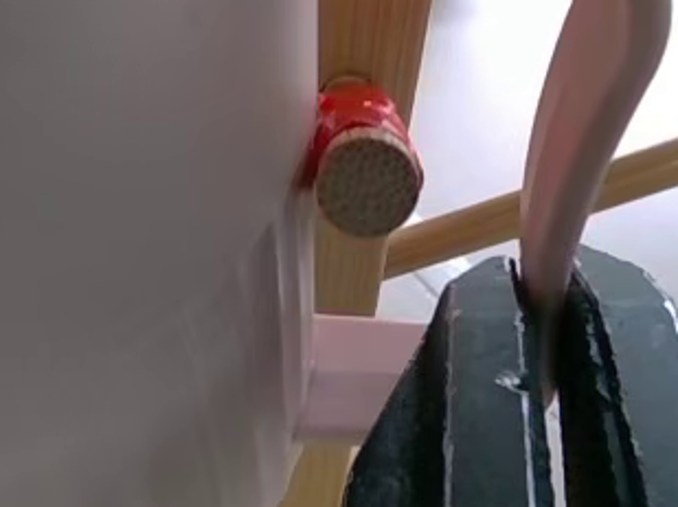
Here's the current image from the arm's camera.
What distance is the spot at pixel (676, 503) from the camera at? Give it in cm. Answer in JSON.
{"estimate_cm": 6.0}
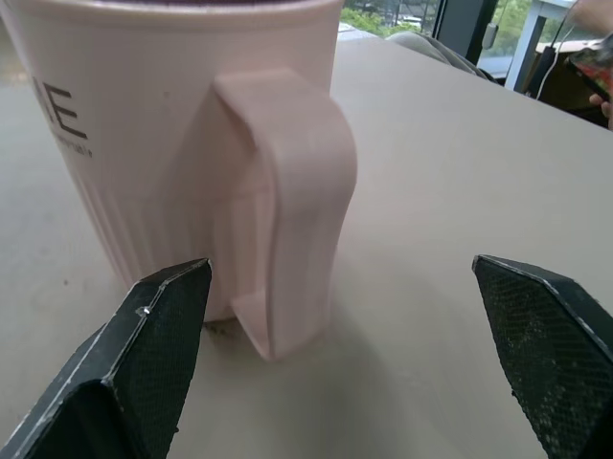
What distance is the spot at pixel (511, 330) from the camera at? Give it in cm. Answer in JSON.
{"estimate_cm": 8.3}
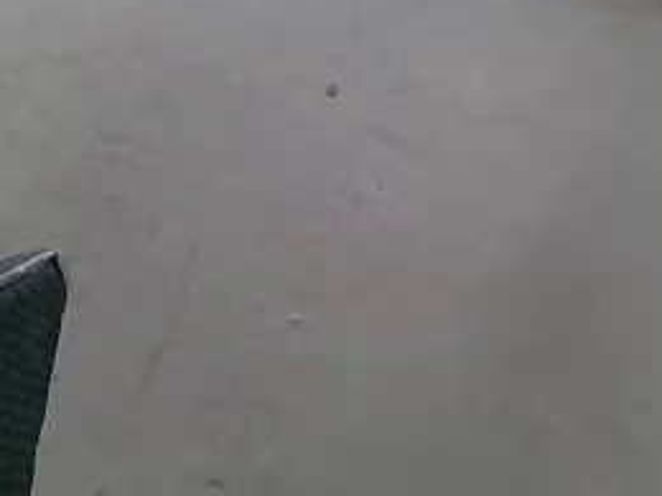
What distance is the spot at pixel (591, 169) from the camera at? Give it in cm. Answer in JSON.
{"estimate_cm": 15.9}
